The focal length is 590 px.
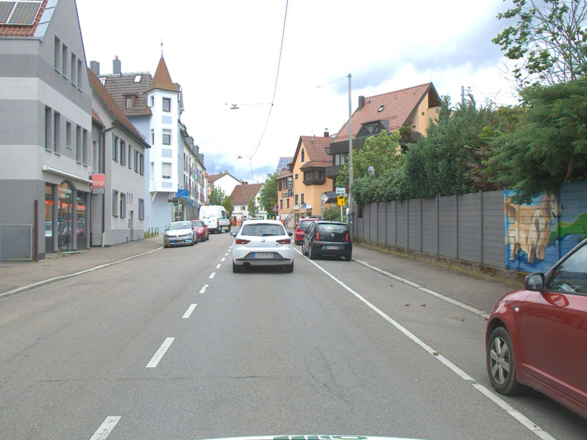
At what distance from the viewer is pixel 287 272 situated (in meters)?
16.8

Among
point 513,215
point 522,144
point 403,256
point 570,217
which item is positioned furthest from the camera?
point 403,256

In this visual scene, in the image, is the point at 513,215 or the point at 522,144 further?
the point at 513,215

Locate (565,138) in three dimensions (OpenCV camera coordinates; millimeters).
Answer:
(3804, -1091, 8313)

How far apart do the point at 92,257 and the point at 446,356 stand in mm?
20464

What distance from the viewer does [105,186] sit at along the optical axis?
29486mm

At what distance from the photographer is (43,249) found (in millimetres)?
22787

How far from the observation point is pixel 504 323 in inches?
227

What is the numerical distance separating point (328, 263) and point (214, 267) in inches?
181

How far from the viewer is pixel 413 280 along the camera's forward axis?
15.2m

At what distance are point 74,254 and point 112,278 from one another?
11.2 metres

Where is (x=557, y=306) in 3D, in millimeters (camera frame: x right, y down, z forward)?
(2057, 644, 4640)

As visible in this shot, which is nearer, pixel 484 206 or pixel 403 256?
pixel 484 206

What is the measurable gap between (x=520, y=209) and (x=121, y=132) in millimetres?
27992

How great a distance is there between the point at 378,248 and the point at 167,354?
71.0 ft

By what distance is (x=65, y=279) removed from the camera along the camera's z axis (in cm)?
1686

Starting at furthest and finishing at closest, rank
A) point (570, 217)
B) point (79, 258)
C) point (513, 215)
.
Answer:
point (79, 258), point (513, 215), point (570, 217)

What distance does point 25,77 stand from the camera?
22.4 metres

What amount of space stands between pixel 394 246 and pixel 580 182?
12597 mm

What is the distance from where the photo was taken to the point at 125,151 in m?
37.2

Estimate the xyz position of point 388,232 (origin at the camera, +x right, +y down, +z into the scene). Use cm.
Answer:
(421, 52, 2625)

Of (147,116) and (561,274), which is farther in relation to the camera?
(147,116)

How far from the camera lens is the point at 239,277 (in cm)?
1547
